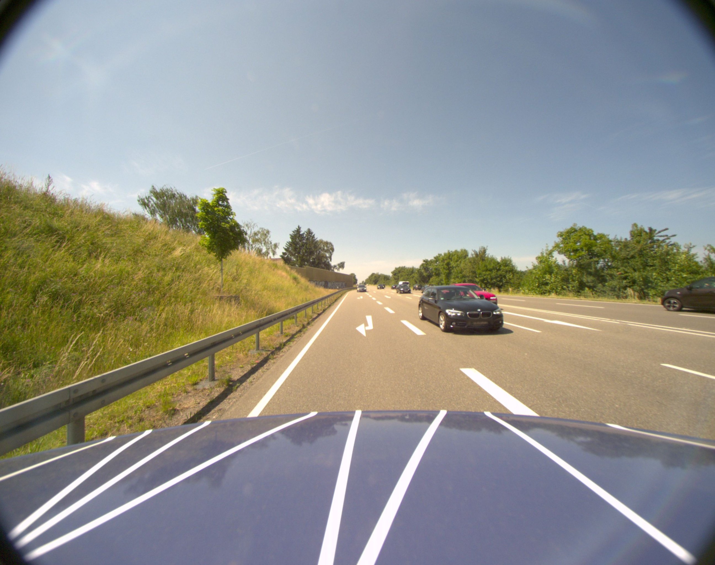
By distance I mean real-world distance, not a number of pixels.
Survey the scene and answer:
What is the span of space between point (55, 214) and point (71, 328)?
20.5ft

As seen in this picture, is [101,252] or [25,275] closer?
[25,275]

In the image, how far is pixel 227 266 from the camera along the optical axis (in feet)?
50.3

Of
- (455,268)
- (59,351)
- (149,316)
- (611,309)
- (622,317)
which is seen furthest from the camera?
(455,268)

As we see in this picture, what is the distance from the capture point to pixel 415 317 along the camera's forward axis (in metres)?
11.4

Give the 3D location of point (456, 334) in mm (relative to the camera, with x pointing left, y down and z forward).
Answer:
(-3142, 1579, 8082)

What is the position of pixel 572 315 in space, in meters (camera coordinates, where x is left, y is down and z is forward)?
(-9.55, 1.36, 11.23)

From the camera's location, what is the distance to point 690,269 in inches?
609

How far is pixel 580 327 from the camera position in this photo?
8.58 m

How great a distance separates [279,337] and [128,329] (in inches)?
154

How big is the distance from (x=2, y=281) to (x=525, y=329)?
14.2 metres

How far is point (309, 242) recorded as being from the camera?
69.7m

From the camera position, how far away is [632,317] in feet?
34.2

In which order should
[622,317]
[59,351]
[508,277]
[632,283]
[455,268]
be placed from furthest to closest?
[455,268]
[508,277]
[632,283]
[622,317]
[59,351]

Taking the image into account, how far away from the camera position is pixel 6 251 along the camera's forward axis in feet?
20.8

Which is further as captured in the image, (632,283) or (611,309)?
(632,283)

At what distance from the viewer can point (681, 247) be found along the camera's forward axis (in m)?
17.6

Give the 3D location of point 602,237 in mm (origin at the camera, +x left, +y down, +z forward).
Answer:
(-22899, -4519, 23642)

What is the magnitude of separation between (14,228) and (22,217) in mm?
1001

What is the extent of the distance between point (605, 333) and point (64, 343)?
14.0 metres

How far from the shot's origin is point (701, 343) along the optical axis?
621cm

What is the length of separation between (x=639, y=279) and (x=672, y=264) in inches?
80.9

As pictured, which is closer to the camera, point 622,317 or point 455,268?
point 622,317
